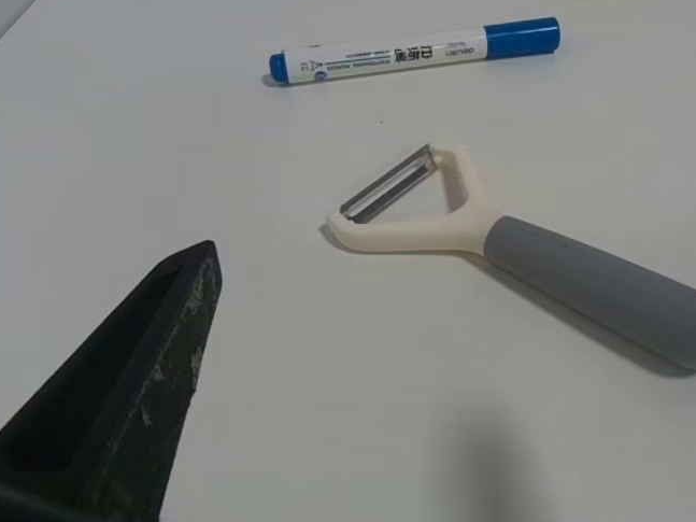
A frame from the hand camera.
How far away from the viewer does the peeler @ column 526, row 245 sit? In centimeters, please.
27.1 centimeters.

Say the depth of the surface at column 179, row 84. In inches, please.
16.6 inches.

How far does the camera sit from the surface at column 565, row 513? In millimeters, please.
214 millimeters.

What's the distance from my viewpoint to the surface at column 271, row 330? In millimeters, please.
281 millimeters.

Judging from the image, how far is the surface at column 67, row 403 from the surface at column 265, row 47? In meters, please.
0.382 meters.

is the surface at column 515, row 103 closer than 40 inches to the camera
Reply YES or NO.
YES.

